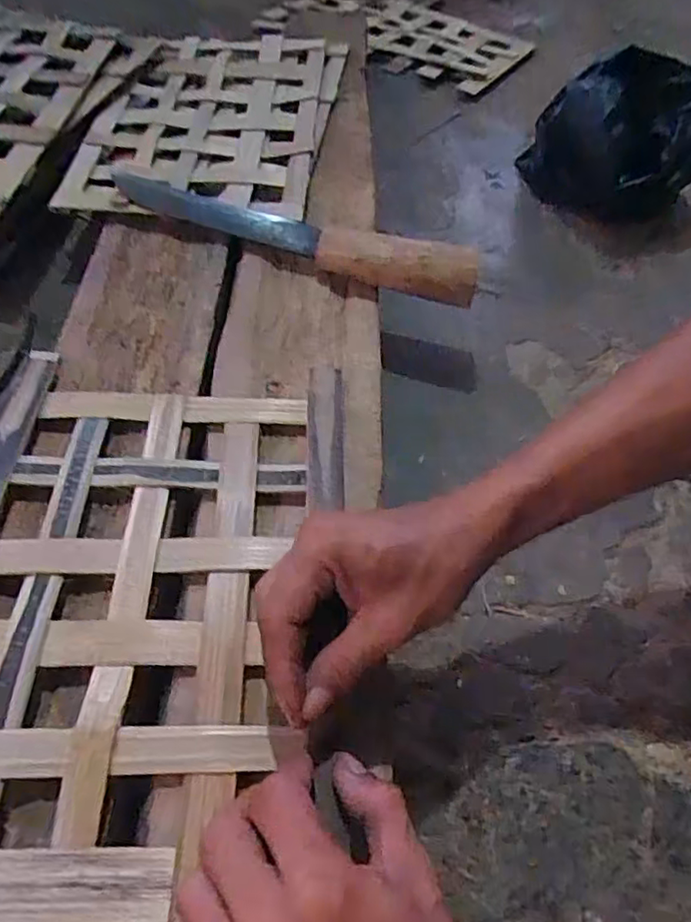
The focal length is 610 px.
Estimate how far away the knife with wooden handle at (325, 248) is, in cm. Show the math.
Endpoints: (121, 195), (478, 276)
Physical span ≈ 30.7 cm
Span in pixels = √((478 - 121)² + (276 - 195)²) = 366 px
Depth = focal length × physical span / span in pixels = 610 × 30.7 / 366 = 51.2 cm
